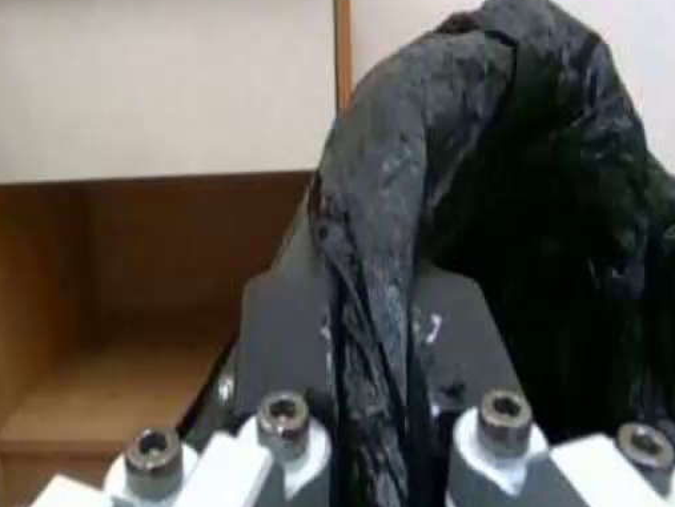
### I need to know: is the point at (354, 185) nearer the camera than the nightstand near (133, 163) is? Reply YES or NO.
YES

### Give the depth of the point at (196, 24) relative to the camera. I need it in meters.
0.555 m

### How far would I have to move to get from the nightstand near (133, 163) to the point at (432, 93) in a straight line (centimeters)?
49.0 cm

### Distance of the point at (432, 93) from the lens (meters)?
0.143 m

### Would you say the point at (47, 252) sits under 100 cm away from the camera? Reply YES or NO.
YES

